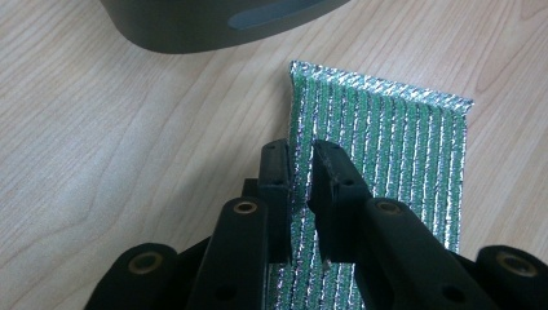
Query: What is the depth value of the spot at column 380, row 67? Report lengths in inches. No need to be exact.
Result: 6
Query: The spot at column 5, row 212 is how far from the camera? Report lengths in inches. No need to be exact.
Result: 4
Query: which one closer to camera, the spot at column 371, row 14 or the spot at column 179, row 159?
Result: spot at column 179, row 159
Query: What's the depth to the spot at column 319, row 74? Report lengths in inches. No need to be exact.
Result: 5
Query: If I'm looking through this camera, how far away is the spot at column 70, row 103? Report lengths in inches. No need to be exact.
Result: 5
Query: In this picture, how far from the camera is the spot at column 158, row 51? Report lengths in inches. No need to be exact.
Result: 5
